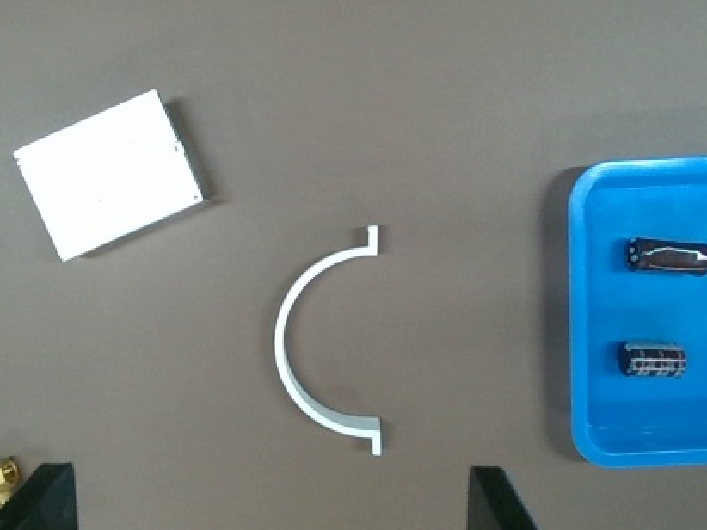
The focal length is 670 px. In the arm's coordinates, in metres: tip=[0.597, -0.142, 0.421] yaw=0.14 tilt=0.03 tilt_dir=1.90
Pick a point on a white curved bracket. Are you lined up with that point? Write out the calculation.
White curved bracket: at (348, 424)
Going straight down, the gripper lands at: (306, 294)
Offset right in the image ≈ 0.035 m
Offset up in the image ≈ -0.112 m
Image right, in the arm's axes = (cos(yaw), sin(yaw)) = (cos(0.14), sin(0.14)) = (0.990, 0.140)
Image up, in the arm's axes = (-sin(yaw), cos(yaw)) = (-0.140, 0.990)
Move = offset right · image right + offset up · image up = 0.035 · (0.990, 0.140) + (-0.112) · (-0.140, 0.990) = (0.050, -0.106) m
Target = tip + move = (0.597, -0.142) + (0.050, -0.106) = (0.647, -0.248) m
Length of the move = √(0.050² + (-0.106)²) = 0.117 m
Lined up (within 0.02 m)? 0.117 ≥ 0.02, so no
